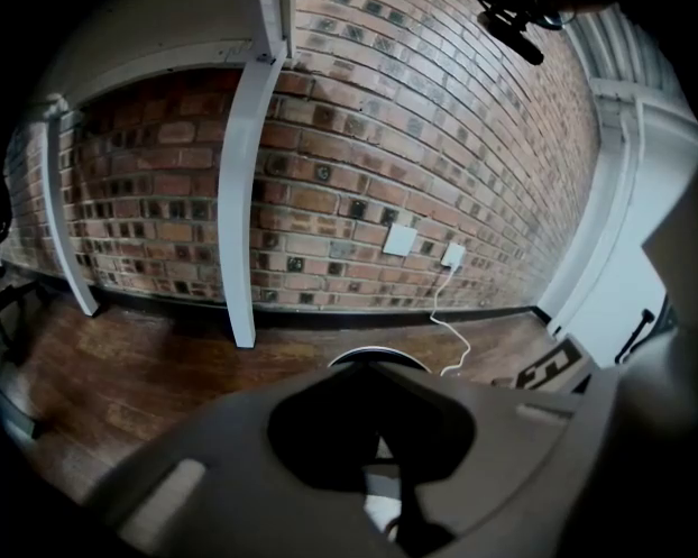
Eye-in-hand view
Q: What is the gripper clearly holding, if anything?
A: Nothing that can be clearly seen
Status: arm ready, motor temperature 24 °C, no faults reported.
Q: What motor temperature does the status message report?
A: The motor temperature is reported as 24 °C.
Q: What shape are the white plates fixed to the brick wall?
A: The white plates on the wall are roughly square.
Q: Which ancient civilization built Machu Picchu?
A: The Inca
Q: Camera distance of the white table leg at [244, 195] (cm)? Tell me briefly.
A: 24.4 cm.
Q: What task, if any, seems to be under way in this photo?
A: No clear task is under way; the camera is just facing a brick wall and a wooden floor.
